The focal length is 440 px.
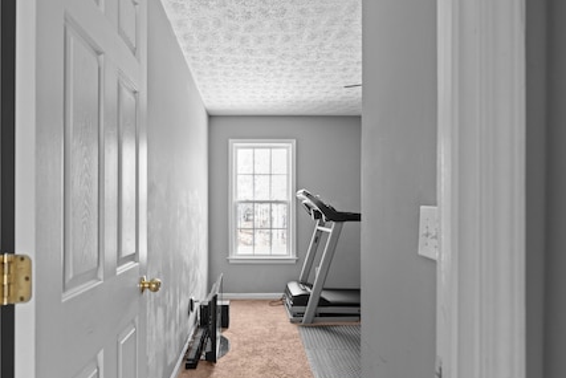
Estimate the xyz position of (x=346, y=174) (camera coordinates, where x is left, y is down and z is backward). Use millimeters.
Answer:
(-912, -205, -6508)

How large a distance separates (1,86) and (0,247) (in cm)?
33

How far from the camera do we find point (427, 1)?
102 cm

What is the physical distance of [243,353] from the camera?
369 cm

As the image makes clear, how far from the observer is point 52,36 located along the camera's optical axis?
0.87 m

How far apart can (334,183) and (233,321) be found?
8.59ft

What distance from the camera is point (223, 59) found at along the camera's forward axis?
4060 mm

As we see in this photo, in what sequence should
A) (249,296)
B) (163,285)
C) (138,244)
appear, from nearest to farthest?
(138,244) → (163,285) → (249,296)

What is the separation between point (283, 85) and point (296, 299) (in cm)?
241

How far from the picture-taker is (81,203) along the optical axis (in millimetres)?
1013

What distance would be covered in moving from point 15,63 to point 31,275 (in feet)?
1.39

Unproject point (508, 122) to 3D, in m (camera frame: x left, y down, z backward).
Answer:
(-0.33, -0.10, -0.67)

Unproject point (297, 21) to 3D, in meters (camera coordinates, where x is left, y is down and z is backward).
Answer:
(-0.10, -1.23, -3.32)

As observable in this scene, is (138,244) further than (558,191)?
Yes

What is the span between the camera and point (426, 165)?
1006 millimetres

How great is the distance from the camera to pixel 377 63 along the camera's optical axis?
4.58ft

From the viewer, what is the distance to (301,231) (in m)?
6.38

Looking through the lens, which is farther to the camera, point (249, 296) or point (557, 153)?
point (249, 296)

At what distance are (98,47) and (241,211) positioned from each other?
209 inches

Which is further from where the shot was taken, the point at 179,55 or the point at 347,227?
the point at 347,227

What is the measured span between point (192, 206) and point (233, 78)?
4.63ft

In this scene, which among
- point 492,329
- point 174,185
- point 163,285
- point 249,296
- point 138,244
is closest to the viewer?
point 492,329

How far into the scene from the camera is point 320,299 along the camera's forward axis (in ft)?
16.4
